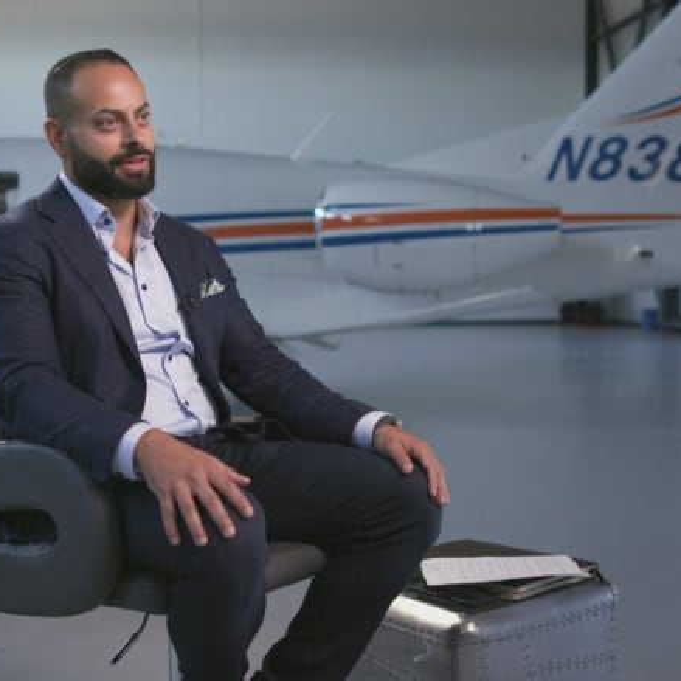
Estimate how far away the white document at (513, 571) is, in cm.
230.7
